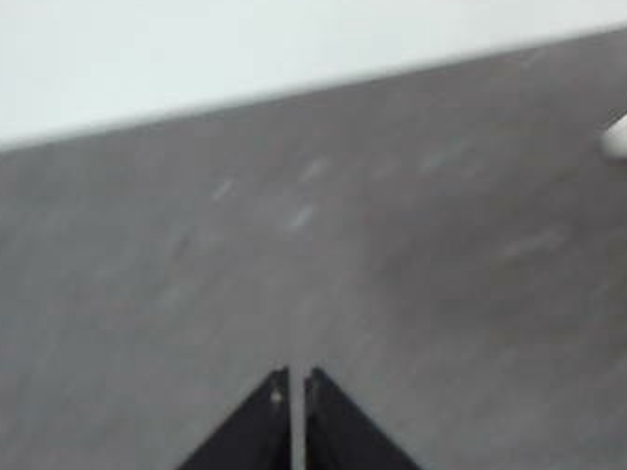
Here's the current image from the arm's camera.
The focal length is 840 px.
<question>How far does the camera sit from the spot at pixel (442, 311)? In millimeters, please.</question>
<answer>Roughly 395mm from the viewpoint.</answer>
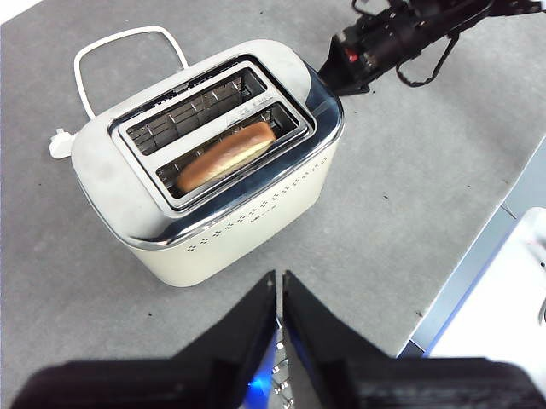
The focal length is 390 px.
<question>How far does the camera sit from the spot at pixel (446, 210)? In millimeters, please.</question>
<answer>Roughly 550mm from the viewpoint.</answer>
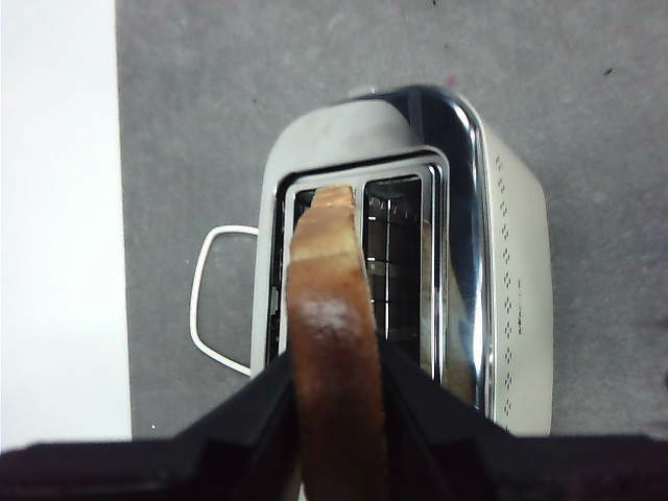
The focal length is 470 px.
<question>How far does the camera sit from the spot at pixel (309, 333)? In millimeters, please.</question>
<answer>Roughly 91mm from the viewpoint.</answer>
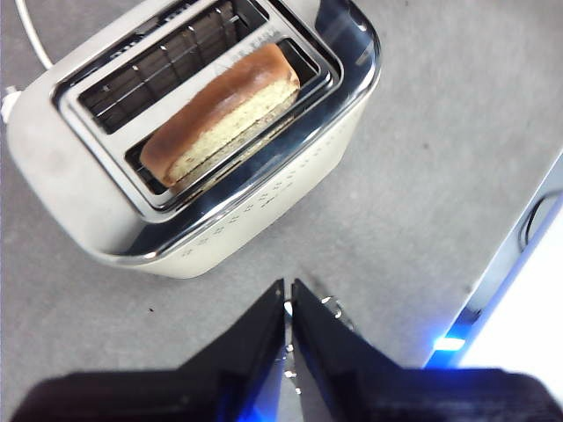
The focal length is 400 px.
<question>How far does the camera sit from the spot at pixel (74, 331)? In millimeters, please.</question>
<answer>Roughly 400mm from the viewpoint.</answer>
